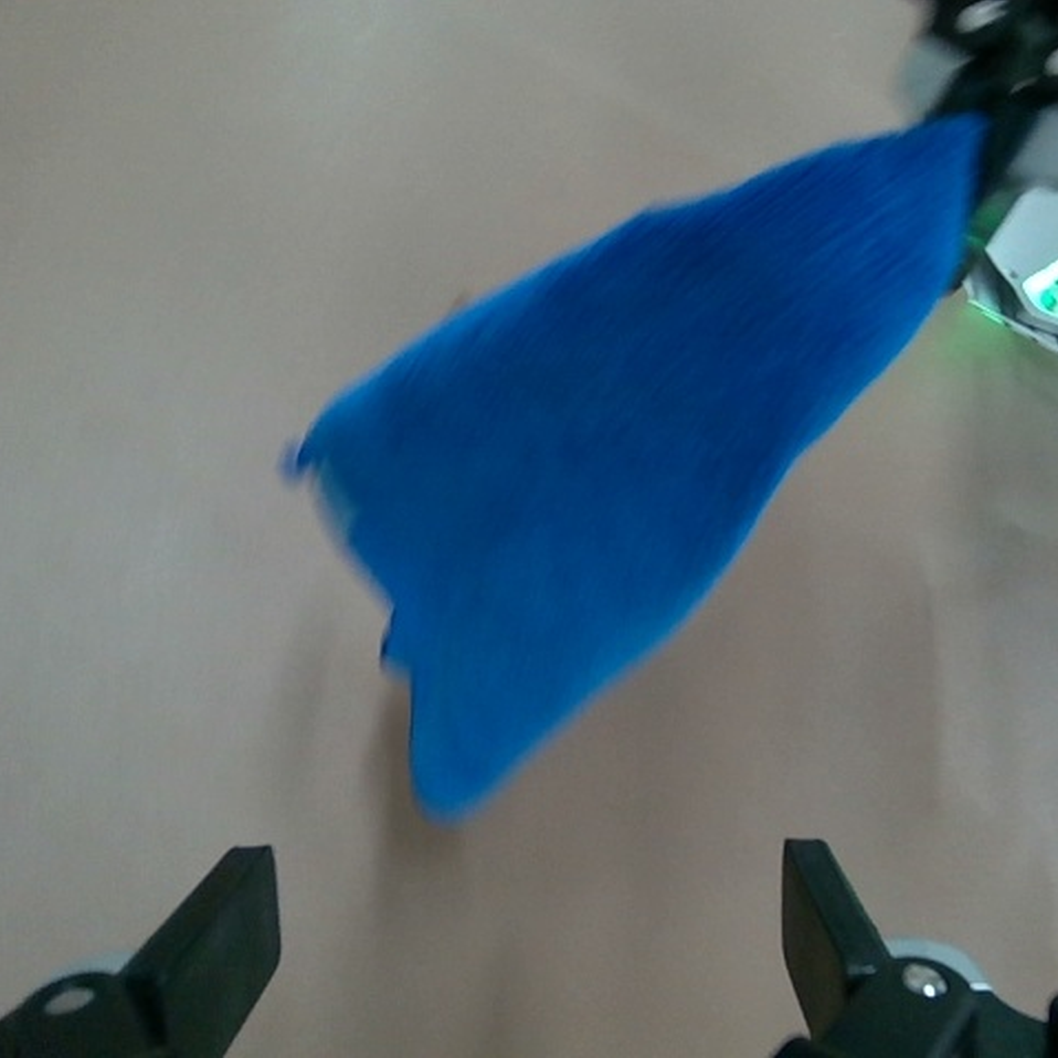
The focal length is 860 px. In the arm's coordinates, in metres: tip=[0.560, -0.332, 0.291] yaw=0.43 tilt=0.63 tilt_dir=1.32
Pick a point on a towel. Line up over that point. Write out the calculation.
Towel: pixel (626, 440)
Spot straight below the gripper: (318, 882)
Gap right in the picture ~ 0.035 m
Gap up in the picture ~ 0.110 m
Picture right, in the arm's axes = (cos(yaw), sin(yaw)) = (cos(0.43), sin(0.43)) = (0.909, 0.417)
Picture up, in the arm's axes = (-sin(yaw), cos(yaw)) = (-0.417, 0.909)
Move = gap right * picture right + gap up * picture up = 0.035 * (0.909, 0.417) + 0.110 * (-0.417, 0.909) = (-0.014, 0.115) m
New position = tip + move = (0.560, -0.332) + (-0.014, 0.115) = (0.546, -0.217) m
Distance to move = sqrt((-0.014)**2 + 0.115**2) = 0.116 m
Lined up already (within 0.02 m)? 0.116 >= 0.02, so no
